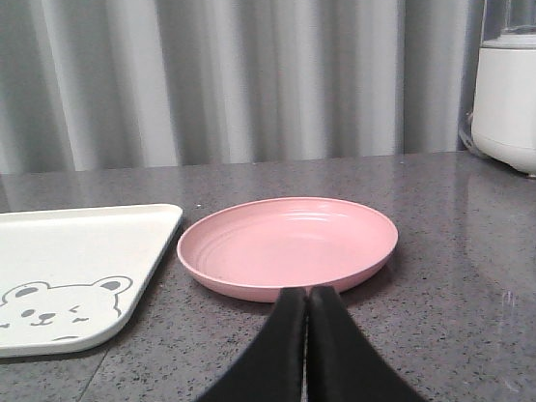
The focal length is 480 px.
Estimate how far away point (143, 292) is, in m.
0.40
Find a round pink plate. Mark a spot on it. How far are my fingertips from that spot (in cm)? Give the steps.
Where the fingertips would meet: at (309, 323), depth ~ 12.0 cm
Round pink plate: at (249, 250), depth ~ 45.0 cm
Forward = object depth - fingertip depth = 45.0 - 12.0 = 33.0 cm
Right of the fingertips ~ -5.5 cm
Down from the fingertips ~ 1.4 cm
Straight-line distance = sqrt(forward**2 + right**2 + down**2) = sqrt(33.0**2 + (-5.5)**2 + 1.4**2) = 33.5 cm
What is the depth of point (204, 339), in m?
0.33
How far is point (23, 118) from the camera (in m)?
0.79
